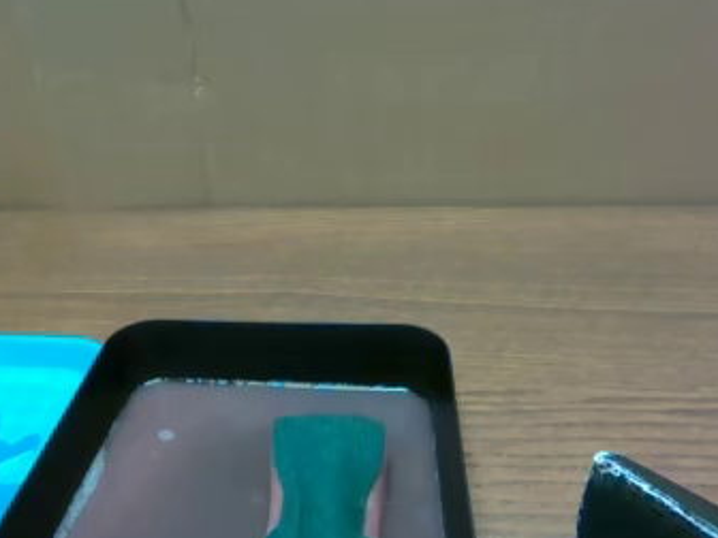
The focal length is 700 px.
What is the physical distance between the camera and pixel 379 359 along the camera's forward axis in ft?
1.296

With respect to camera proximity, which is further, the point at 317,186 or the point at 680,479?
the point at 317,186

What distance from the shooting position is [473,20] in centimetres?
55.4

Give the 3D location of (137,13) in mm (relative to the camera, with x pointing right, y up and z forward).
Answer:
(-184, 214, 550)

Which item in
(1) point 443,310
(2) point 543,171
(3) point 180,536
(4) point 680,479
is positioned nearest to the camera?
(3) point 180,536

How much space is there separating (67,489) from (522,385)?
25.0cm

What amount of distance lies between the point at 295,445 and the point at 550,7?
40.2cm

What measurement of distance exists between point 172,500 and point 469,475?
14.3 centimetres

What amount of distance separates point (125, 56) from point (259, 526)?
424 millimetres

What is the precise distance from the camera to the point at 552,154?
2.012 ft

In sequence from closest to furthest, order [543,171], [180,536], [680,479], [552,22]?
[180,536] < [680,479] < [552,22] < [543,171]

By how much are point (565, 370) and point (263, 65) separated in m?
0.336

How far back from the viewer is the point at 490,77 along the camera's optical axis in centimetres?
57.8

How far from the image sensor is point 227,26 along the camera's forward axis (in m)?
0.556

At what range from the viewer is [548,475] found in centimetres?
35.2

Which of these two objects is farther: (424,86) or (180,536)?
(424,86)

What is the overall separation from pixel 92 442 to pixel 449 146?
392 mm

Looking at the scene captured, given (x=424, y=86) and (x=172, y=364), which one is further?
(x=424, y=86)

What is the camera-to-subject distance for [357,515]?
28.8 centimetres

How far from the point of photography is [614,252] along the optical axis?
0.552 m

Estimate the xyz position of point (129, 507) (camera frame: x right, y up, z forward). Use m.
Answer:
(-0.108, -0.113, 0.320)

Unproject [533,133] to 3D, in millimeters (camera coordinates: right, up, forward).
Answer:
(142, 114, 604)

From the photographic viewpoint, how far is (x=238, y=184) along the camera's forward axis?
0.633m
